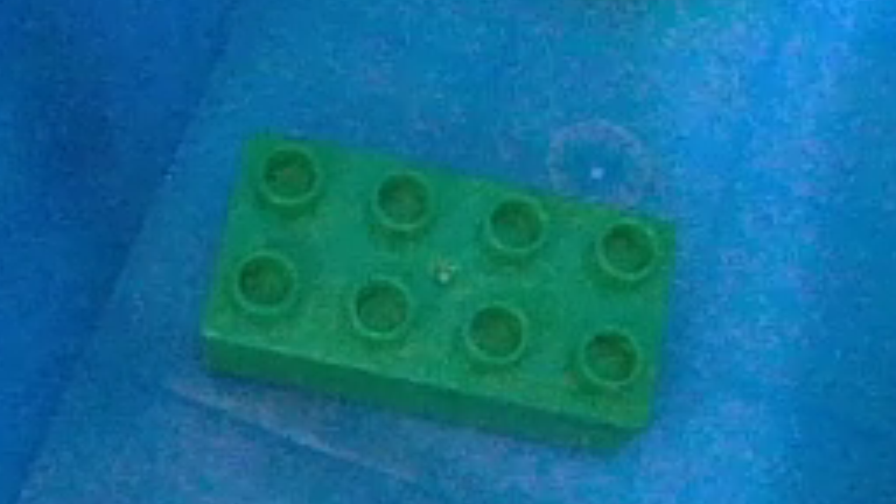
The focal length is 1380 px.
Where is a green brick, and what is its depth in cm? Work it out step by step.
Location: (400, 285)
Edge pixels: (223, 246), (661, 342)
Size in pixels = √((661 - 223)² + (342 - 246)²) = 448 px
Real size ≈ 6.3 cm
Distance from the camera = focal length × real size / size in pixels = 1380 × 6.3 / 448 = 19.4 cm
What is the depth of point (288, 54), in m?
0.220
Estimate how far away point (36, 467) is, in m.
0.201
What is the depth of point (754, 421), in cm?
21.3
